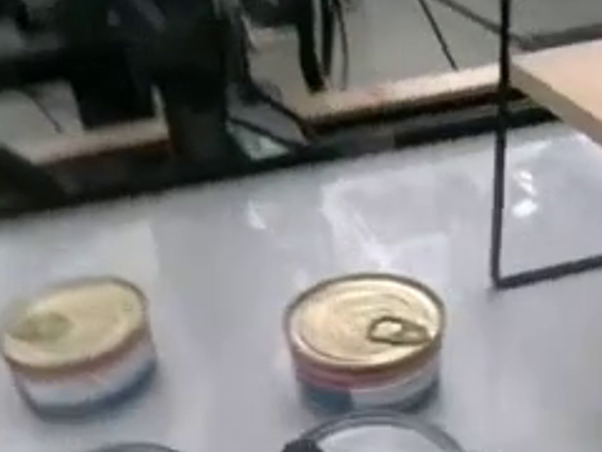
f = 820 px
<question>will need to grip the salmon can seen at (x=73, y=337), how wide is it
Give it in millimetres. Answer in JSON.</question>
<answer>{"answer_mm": 80}</answer>
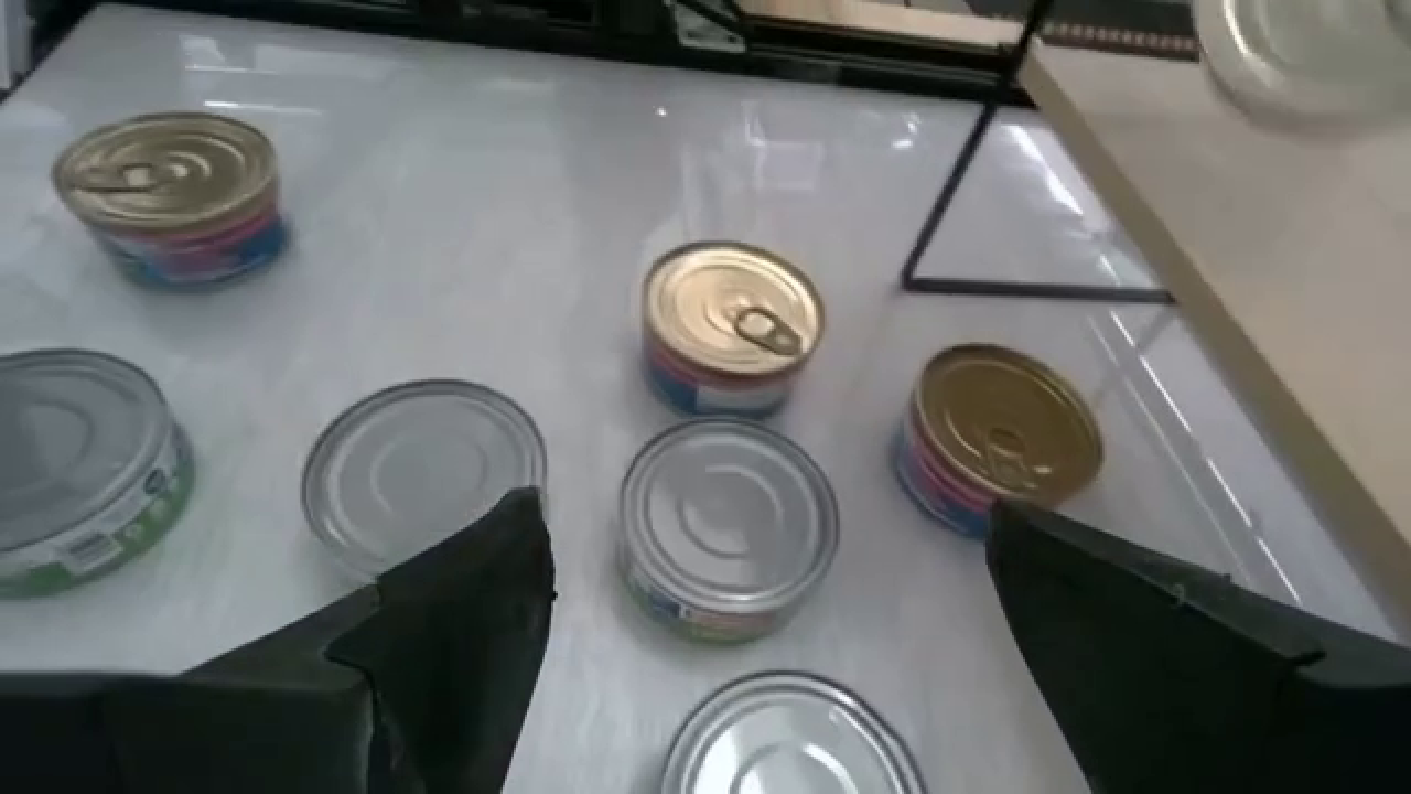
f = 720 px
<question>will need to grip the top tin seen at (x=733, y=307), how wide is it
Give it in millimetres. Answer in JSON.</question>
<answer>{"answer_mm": 84}</answer>
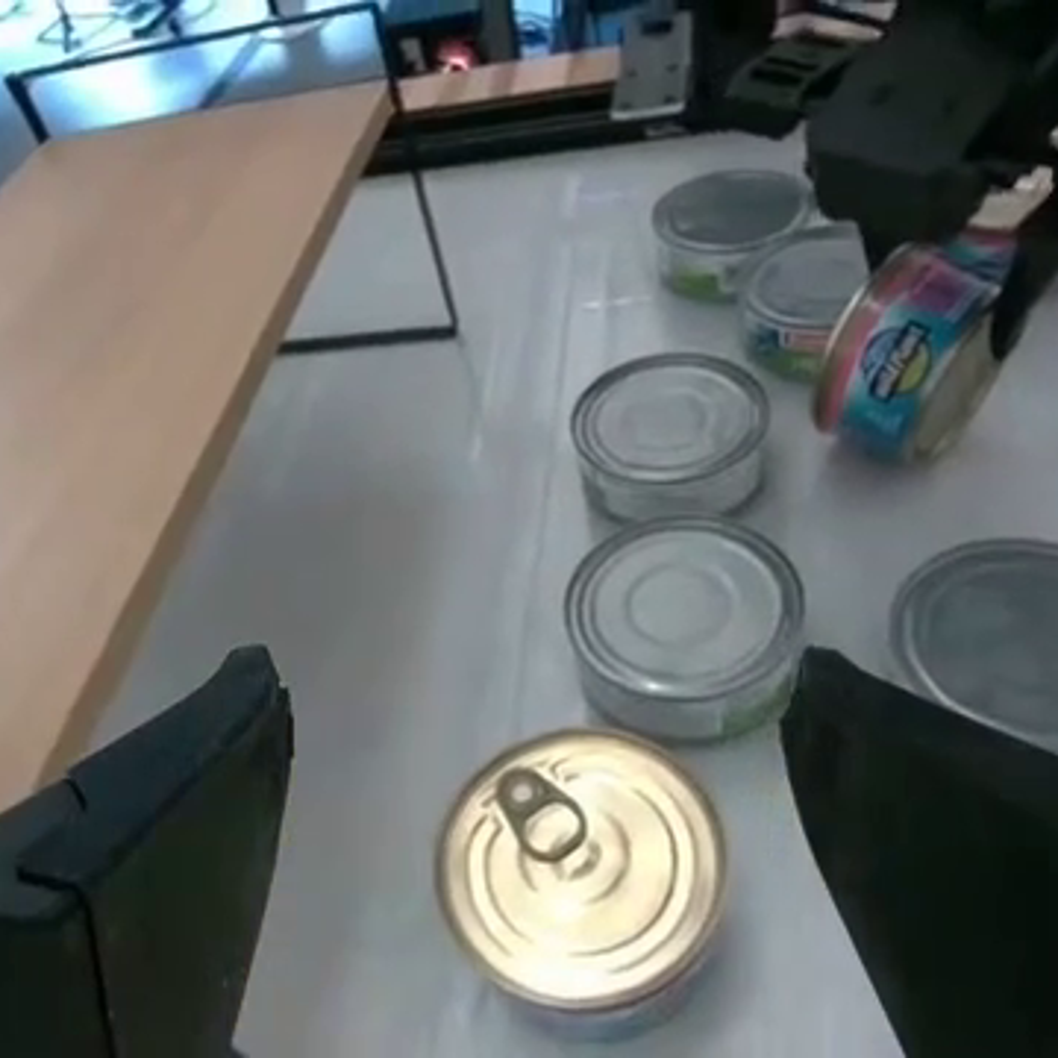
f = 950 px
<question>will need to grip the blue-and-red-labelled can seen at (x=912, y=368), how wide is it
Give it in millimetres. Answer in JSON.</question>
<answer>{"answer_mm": 63}</answer>
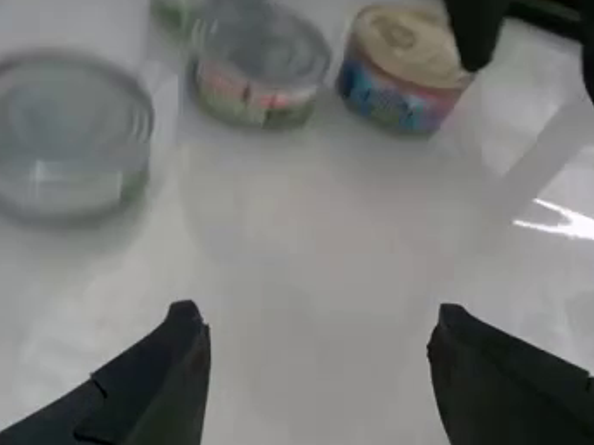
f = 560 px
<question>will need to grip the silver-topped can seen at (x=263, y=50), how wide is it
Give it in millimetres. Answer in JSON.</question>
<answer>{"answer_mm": 79}</answer>
